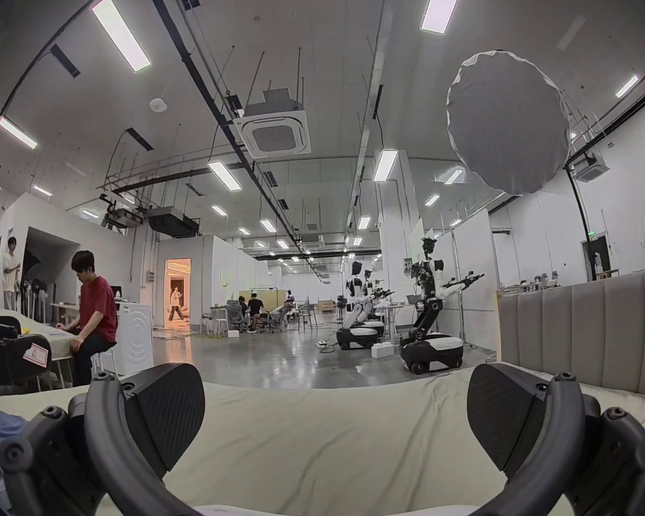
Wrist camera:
Question: Which is nearer to the camera, would you say: the point at column 365, row 123 or the point at column 258, row 315?
Answer: The point at column 365, row 123

Question: Depth of the point at column 396, row 252 from the viewer, in centimeters? Roughly is fine.
Answer: 634cm

Question: I'd like to know the distance between the point at column 474, row 126 and the point at column 162, row 186. In centimeters, please. Roughly is fine.
Answer: 900cm

Question: Are the camera and the point at column 474, row 126 separated by more than 60cm?
Answer: Yes

Question: How far is the point at column 258, row 315 away from the point at column 499, row 134, in centimeters? Roughly is fine.
Answer: 702cm

Question: What's the depth to the point at column 249, row 59, in centimeters? Roughly is fine.
Answer: 346cm

Question: How long would a straight line from the point at column 249, row 59 to the point at column 365, row 123 be, in centimeters? Roughly is fine.
Answer: 273cm

